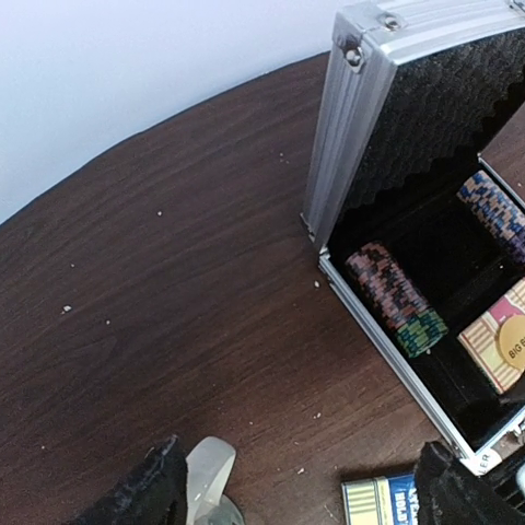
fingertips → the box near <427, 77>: 17.4 centimeters
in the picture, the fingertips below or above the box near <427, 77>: below
